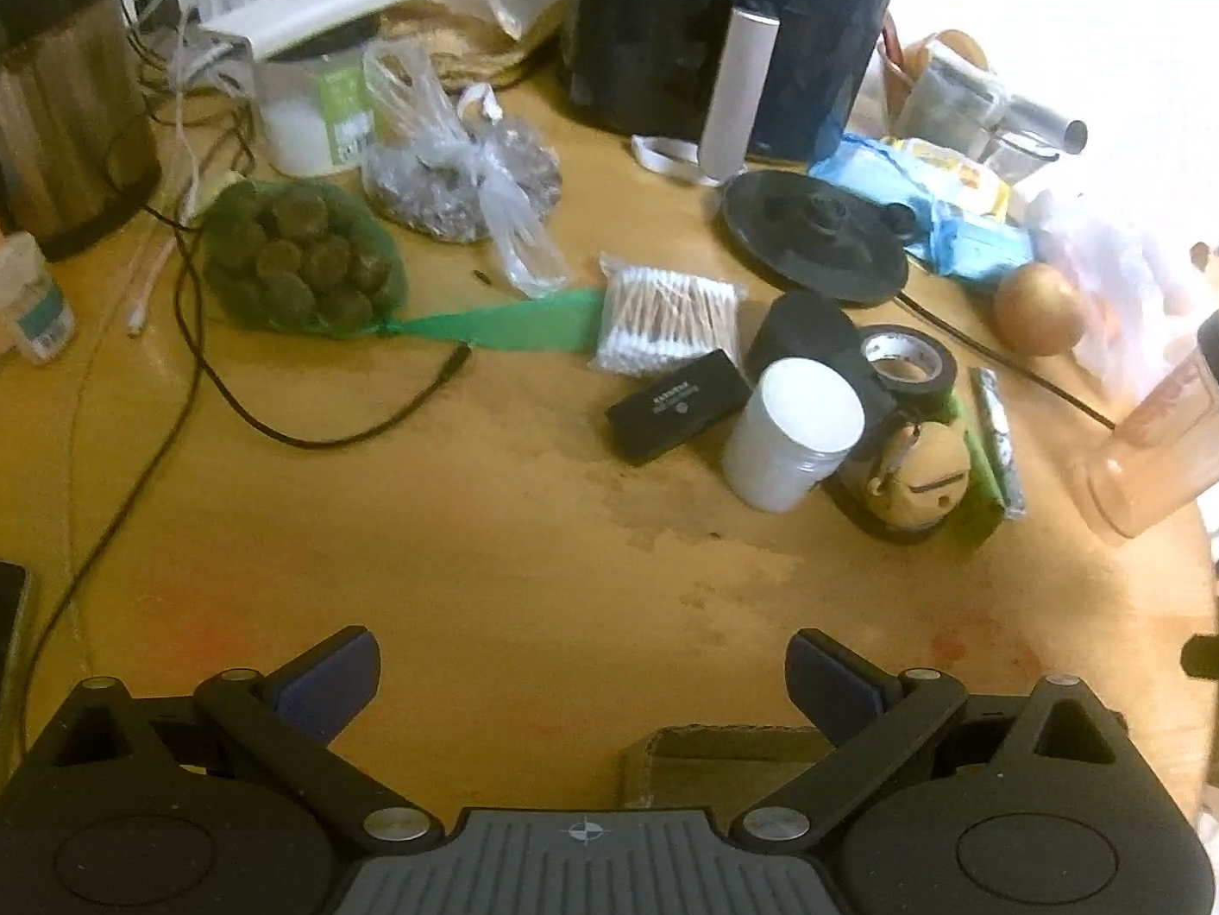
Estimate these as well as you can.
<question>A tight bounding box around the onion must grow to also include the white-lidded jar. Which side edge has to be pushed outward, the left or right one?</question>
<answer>left</answer>
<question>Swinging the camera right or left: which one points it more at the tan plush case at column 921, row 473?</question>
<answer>right</answer>
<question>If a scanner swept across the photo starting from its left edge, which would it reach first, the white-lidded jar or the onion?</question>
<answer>the white-lidded jar</answer>
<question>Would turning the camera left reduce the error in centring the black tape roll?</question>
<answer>no</answer>
